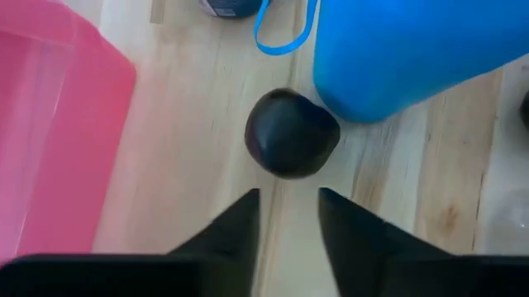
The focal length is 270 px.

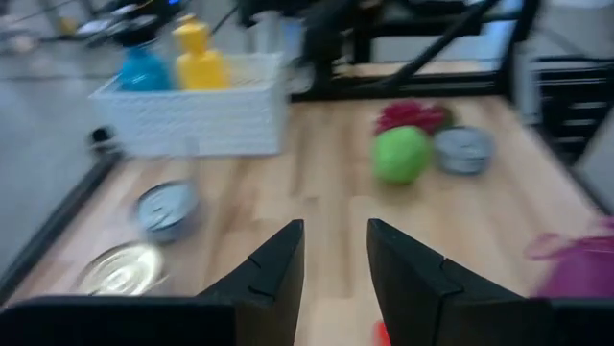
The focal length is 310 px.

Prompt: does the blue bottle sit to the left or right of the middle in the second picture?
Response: left

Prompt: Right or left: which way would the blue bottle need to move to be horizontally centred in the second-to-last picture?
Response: left

